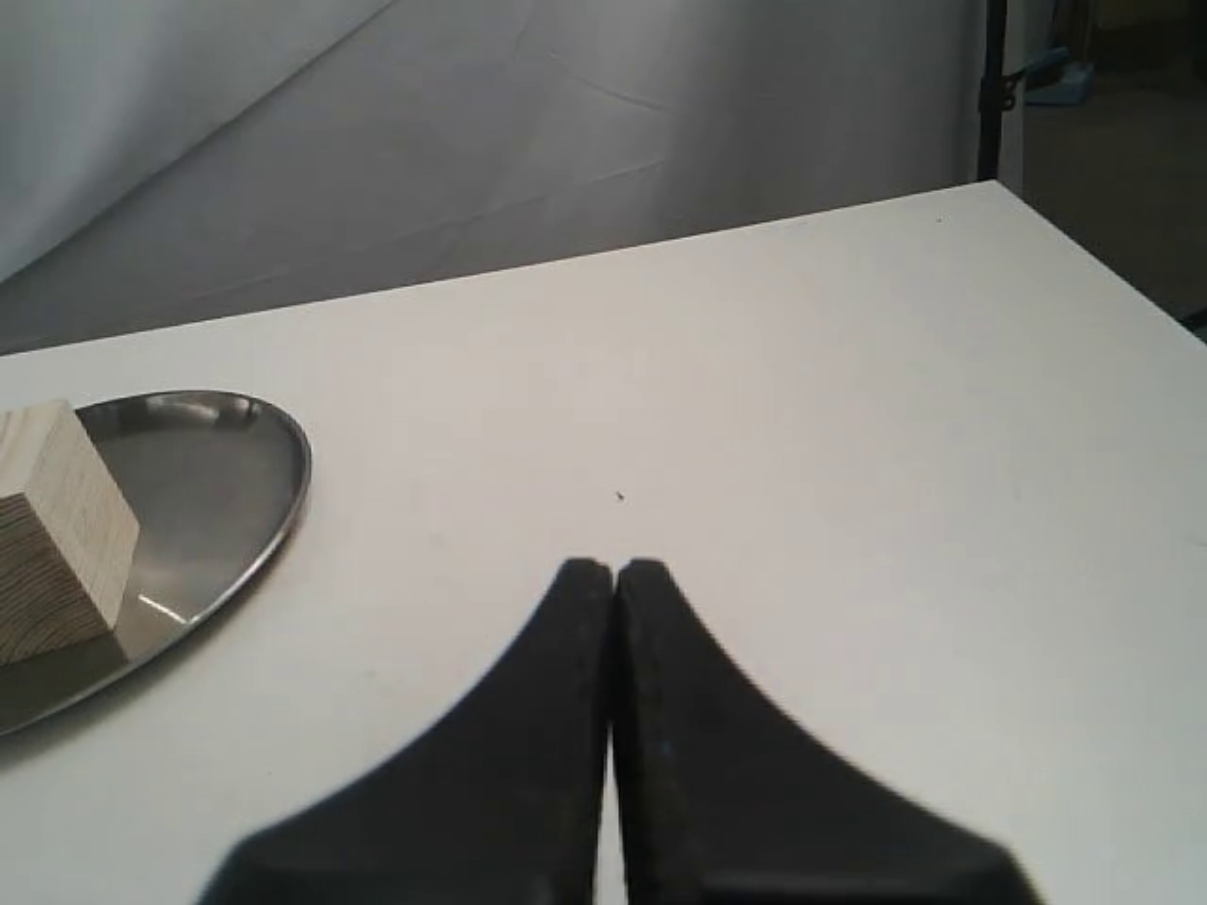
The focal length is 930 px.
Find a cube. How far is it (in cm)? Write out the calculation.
Location: (68, 526)
Edge pixels: (69, 408), (69, 643)
Span in the image = 643 - 408 = 235 px
Real span ≈ 11.1 cm
Distance = focal length * real span / span in the image = 930 * 11.1 / 235 = 43.9 cm
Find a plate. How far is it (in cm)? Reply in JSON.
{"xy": [212, 466], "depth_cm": 50.9}
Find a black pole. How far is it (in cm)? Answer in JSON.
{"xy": [994, 98], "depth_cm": 105.5}
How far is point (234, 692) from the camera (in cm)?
37.0
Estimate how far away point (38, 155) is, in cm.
105.4
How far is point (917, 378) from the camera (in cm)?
48.3
